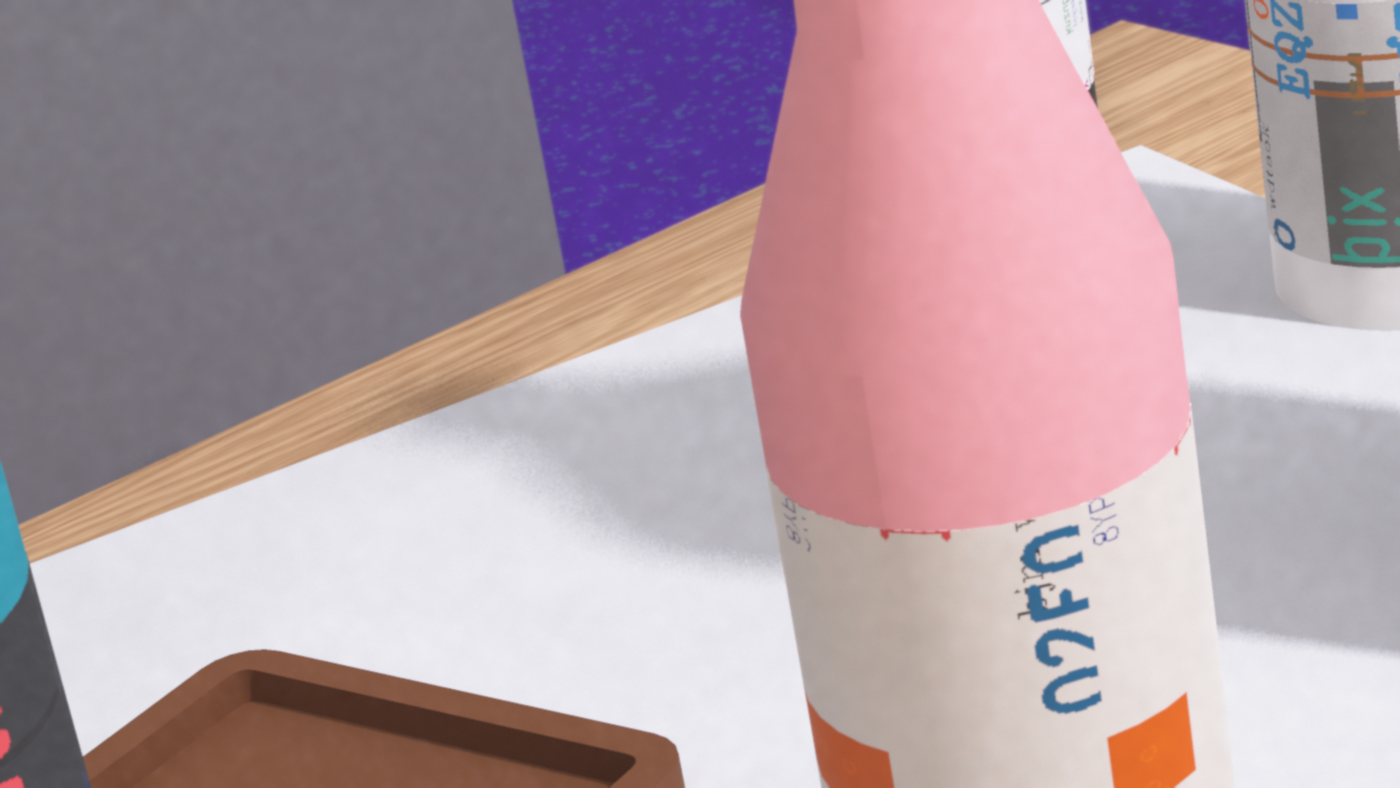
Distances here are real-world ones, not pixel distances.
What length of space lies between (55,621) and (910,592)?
0.32 metres

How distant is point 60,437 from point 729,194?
5.444 feet

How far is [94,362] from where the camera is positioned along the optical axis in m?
1.18

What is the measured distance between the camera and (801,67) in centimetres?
47.1

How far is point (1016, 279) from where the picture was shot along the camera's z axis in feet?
1.52

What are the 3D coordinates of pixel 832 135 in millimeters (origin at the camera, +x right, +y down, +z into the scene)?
(17, -34, 466)

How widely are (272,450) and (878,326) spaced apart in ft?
1.21

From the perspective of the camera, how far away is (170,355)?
3.930ft

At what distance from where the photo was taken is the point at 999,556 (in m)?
0.47

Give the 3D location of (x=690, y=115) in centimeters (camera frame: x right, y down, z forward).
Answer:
(-0.8, -23.3, 298.5)

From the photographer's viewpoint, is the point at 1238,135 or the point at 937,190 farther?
the point at 1238,135

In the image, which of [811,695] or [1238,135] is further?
[1238,135]

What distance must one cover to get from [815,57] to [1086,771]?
4.17 inches

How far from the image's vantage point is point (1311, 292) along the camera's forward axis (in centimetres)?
77.8

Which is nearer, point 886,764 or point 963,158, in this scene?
point 963,158

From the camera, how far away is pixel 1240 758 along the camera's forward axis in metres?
0.63

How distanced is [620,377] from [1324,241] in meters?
0.16

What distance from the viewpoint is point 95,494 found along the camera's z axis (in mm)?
807

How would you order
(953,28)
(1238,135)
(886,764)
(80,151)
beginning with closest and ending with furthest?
1. (953,28)
2. (886,764)
3. (1238,135)
4. (80,151)

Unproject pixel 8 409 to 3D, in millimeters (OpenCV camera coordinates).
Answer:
(-226, 5, 1165)

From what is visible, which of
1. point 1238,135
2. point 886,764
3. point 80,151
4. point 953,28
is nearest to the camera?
point 953,28

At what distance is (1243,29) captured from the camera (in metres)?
2.96

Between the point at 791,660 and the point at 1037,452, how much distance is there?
0.22m
